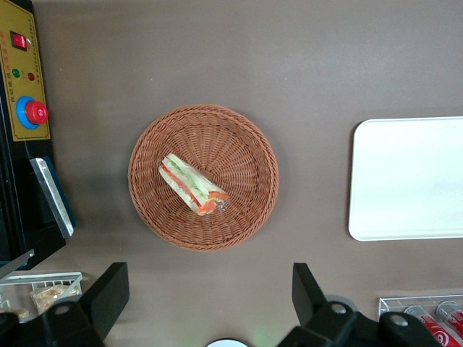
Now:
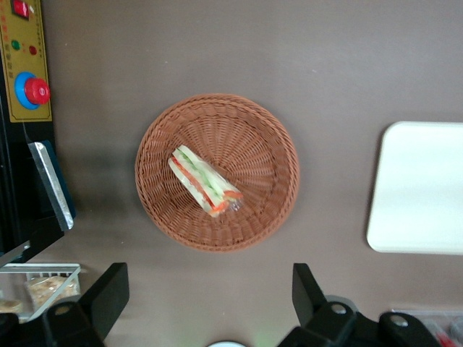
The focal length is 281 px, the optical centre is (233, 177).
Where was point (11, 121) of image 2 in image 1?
[14, 140]
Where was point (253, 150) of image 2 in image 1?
[236, 154]
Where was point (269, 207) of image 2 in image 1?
[254, 206]
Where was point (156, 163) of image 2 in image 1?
[148, 171]
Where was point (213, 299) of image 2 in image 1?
[209, 298]
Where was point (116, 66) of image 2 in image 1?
[107, 85]
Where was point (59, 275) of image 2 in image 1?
[62, 283]
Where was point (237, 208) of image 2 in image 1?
[225, 208]
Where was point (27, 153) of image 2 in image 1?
[29, 168]
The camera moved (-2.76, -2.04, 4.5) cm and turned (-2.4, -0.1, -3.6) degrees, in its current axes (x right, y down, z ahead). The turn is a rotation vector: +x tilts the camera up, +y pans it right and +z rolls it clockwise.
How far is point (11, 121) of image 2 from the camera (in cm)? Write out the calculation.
In image 1: (14, 140)
Lens distortion: small
Without the rotation = (14, 140) rotated by (2.4, 0.1, 3.6) degrees = (16, 114)
Disparity in y = 114 − 121 = -7 px, too small to triangulate
Depth ≈ 42.0 cm
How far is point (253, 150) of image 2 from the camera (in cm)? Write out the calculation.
In image 1: (236, 154)
Lens distortion: small
Without the rotation = (236, 154) rotated by (2.4, 0.1, 3.6) degrees = (238, 142)
Disparity in x = 238 − 253 = -15 px
Pixels from centre = 238 − 233 = 5 px
Depth = (focal length × move right − pixels from centre × move ahead) ÷ disparity = (281 × (-2.76) − 5 × 4.5) ÷ (-15) = (-775.56 − 22.5) ÷ (-15) = -798.06 ÷ (-15) = 53.2 cm
